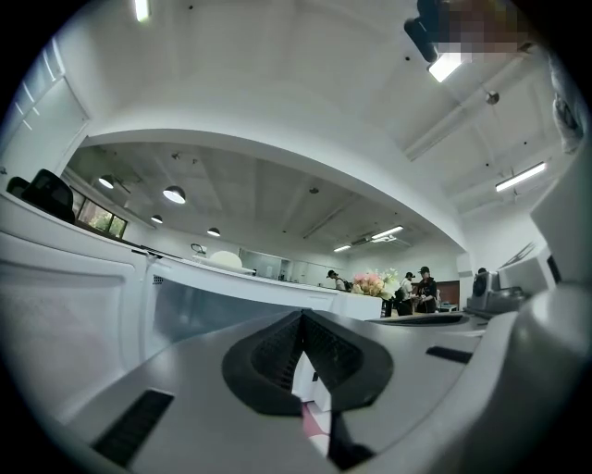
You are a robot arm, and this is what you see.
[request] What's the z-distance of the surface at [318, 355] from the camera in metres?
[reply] The surface at [318, 355] sits about 0.08 meters away.
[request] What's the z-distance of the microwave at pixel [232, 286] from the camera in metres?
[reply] The microwave at pixel [232, 286] sits about 0.20 meters away.
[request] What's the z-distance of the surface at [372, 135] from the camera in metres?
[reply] The surface at [372, 135] sits about 1.73 meters away.
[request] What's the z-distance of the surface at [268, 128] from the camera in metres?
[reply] The surface at [268, 128] sits about 1.23 meters away.
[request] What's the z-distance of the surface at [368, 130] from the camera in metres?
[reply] The surface at [368, 130] sits about 1.71 meters away.
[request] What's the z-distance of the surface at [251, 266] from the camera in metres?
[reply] The surface at [251, 266] sits about 4.63 meters away.
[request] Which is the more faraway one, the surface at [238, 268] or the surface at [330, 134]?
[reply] The surface at [330, 134] sits farther back.
